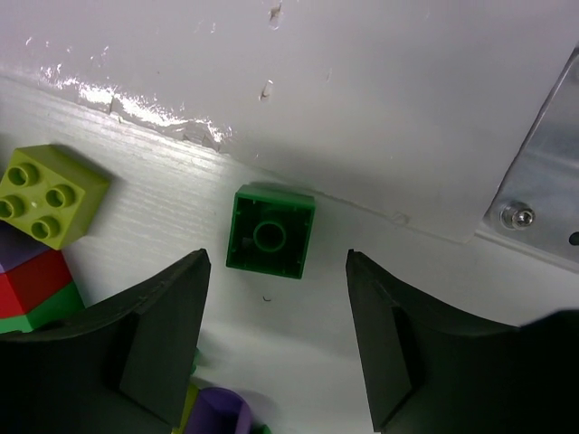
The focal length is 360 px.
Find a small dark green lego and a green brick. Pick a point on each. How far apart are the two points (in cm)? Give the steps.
Small dark green lego: at (272, 219), depth ≈ 14.3 cm
Green brick: at (51, 196), depth ≈ 14.3 cm
Difference across the image ≈ 9.1 cm
Depth difference = 14.3 - 14.3 = 0.0 cm
Straight-line distance = √(difference across the image² + depth difference²) = √(9.1² + 0.0²) = 9.1 cm
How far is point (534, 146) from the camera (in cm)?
13.4
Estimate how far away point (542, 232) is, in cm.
14.7
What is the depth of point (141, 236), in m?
0.165
